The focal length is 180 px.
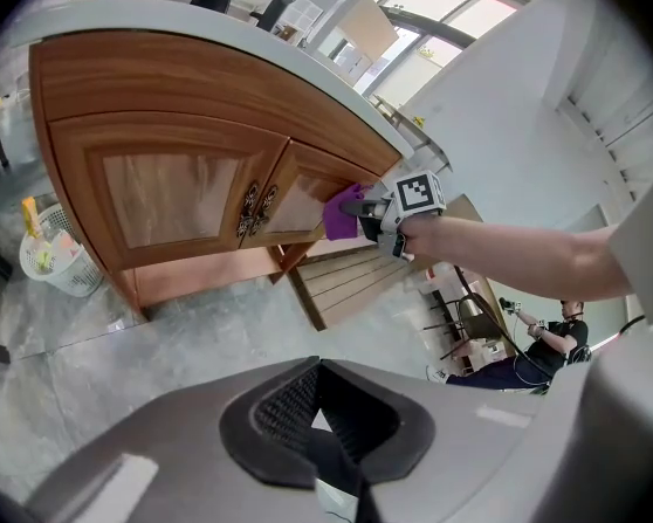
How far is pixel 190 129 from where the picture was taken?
0.139m

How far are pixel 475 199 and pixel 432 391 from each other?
2699 mm

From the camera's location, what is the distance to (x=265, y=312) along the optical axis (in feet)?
2.581

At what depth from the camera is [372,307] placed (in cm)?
132.4

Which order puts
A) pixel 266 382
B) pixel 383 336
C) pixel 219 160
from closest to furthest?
1. pixel 266 382
2. pixel 219 160
3. pixel 383 336

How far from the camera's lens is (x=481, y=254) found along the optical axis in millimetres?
226

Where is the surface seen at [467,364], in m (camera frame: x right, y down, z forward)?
(2.136, 1.500, 2.003)

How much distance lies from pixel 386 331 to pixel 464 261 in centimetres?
119.8

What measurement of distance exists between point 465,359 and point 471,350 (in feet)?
1.529

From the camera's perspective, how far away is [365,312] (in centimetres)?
123.8

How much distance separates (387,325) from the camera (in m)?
1.335

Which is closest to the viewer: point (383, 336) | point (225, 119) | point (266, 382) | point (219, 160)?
point (266, 382)

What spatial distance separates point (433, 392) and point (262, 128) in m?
0.293

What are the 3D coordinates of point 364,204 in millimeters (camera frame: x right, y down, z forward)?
(74, -112, 335)

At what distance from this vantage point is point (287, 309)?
869 mm

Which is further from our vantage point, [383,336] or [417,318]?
[417,318]

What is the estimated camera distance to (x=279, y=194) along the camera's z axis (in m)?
0.322

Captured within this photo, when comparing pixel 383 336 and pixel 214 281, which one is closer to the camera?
pixel 214 281

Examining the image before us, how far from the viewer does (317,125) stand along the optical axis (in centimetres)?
22.6

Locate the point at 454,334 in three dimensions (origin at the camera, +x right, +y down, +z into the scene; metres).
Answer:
(1.826, 0.997, 2.081)

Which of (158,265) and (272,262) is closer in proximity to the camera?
(158,265)

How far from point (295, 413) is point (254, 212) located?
1.088ft

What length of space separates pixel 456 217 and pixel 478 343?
1.678 meters
